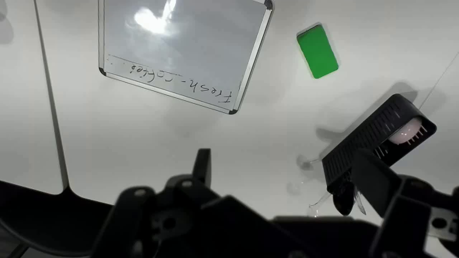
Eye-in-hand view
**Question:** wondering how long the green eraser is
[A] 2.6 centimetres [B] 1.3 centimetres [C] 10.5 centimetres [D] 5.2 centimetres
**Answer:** [C]

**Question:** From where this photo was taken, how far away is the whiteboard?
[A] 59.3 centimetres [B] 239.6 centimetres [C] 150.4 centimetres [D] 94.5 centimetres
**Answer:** [A]

